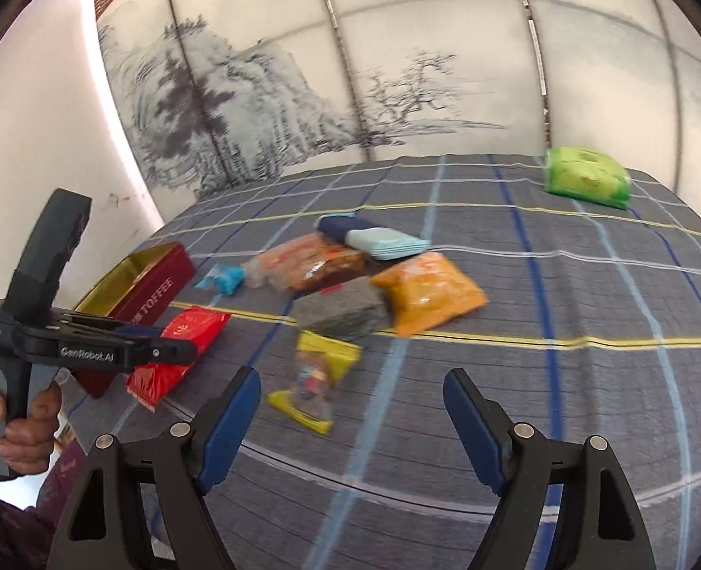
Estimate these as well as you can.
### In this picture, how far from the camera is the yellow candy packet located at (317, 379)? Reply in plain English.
The yellow candy packet located at (317, 379) appears at a camera distance of 0.159 meters.

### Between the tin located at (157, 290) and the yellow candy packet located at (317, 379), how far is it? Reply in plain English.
A string stretched from the yellow candy packet located at (317, 379) to the tin located at (157, 290) would measure 0.270 meters.

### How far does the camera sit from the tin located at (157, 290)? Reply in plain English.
Relative to the camera, the tin located at (157, 290) sits at a depth of 0.304 meters.

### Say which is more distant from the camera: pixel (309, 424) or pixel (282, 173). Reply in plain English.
When pixel (309, 424) and pixel (282, 173) are compared by camera distance, the farther is pixel (282, 173).

